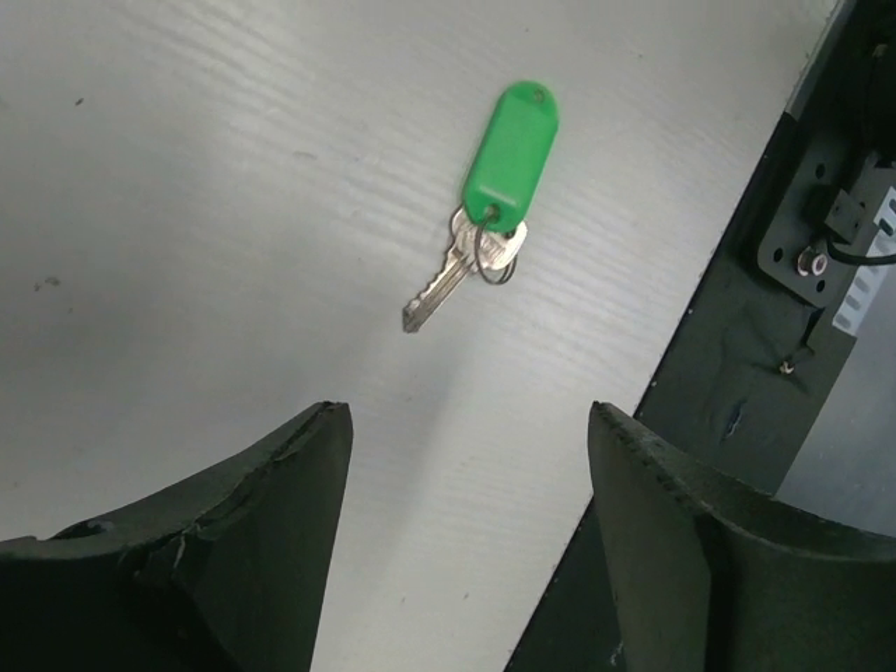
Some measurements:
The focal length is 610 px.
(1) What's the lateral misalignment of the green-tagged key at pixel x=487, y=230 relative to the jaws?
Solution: 0.006 m to the right
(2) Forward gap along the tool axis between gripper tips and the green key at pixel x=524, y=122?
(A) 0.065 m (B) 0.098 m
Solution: B
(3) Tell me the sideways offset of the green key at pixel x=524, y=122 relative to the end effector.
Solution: 0.017 m to the right
